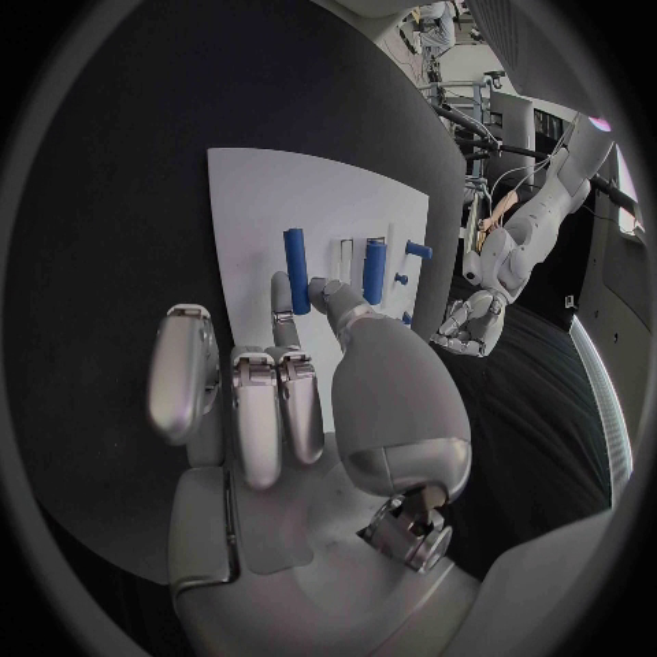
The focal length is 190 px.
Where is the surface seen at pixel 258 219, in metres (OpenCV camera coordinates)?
(-0.052, -0.068, 0.129)

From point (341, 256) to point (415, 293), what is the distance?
265 millimetres

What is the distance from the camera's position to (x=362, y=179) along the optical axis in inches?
7.24

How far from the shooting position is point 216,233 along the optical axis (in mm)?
111

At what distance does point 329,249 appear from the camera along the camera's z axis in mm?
185

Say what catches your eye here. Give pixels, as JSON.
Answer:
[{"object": "blue peg", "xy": [296, 264]}]

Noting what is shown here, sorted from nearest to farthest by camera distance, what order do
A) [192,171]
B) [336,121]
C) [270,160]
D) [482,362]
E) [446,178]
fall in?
[192,171] → [270,160] → [336,121] → [446,178] → [482,362]

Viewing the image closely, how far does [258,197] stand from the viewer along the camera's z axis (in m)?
0.123

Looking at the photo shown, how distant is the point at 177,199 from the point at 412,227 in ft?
1.082

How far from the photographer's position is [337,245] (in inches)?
7.49

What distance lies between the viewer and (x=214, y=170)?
95mm

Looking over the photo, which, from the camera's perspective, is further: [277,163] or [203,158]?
[277,163]

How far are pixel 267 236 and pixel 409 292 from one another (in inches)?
11.97

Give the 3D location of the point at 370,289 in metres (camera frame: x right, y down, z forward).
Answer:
(0.054, -0.037, 0.213)

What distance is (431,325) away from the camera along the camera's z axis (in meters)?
0.586

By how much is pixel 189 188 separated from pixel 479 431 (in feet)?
3.761

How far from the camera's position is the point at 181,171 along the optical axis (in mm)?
83

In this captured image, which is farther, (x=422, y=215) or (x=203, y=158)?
(x=422, y=215)
